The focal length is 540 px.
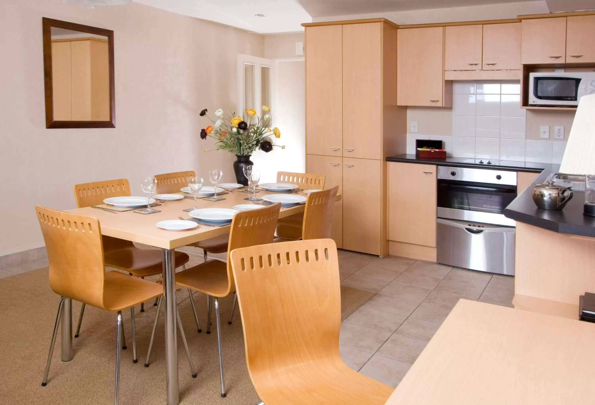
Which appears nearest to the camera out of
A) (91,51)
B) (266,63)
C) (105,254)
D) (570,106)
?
(105,254)

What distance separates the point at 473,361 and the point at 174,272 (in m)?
1.62

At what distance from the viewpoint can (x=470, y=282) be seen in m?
4.24

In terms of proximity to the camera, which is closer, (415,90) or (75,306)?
(75,306)

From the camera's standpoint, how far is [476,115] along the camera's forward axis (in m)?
4.85

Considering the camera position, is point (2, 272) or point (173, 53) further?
point (173, 53)

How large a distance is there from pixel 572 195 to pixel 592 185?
415 millimetres

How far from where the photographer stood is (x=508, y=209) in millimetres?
2279

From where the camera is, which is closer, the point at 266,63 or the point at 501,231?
the point at 501,231

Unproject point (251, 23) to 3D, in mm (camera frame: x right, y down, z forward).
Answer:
(-551, -2164, 6488)

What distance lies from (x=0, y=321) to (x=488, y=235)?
3.63 metres

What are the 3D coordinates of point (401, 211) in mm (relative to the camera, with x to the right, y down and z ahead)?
(942, 83, 4848)

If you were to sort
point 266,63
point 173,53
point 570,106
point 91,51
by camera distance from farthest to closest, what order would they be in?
point 266,63 → point 173,53 → point 91,51 → point 570,106

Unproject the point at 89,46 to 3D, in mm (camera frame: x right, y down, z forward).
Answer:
(-1905, -1432, 4902)

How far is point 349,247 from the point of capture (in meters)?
5.08

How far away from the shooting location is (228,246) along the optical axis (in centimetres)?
254

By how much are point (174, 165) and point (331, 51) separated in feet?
7.46

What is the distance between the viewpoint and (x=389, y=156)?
489 centimetres

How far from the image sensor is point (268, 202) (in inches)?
132

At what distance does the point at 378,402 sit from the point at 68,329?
191cm

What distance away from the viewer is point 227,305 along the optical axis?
147 inches

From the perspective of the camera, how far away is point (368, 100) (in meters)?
4.76

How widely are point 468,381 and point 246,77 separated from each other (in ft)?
20.4
